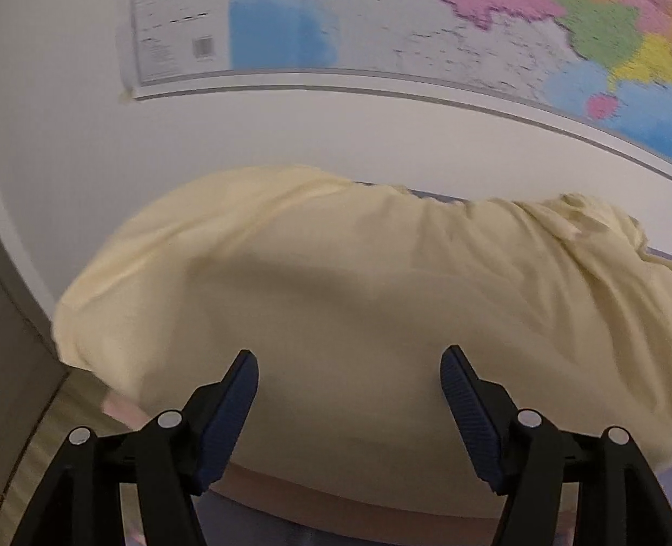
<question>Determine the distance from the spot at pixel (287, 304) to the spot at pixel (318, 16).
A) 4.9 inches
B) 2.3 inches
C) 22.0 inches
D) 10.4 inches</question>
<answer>D)</answer>
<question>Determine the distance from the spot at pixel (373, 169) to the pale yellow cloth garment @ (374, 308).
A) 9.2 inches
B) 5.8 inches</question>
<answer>A)</answer>
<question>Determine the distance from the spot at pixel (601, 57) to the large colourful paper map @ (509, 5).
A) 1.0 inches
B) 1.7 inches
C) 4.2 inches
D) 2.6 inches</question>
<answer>C)</answer>
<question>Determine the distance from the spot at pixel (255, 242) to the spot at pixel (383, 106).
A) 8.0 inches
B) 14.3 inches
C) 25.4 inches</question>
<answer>A)</answer>
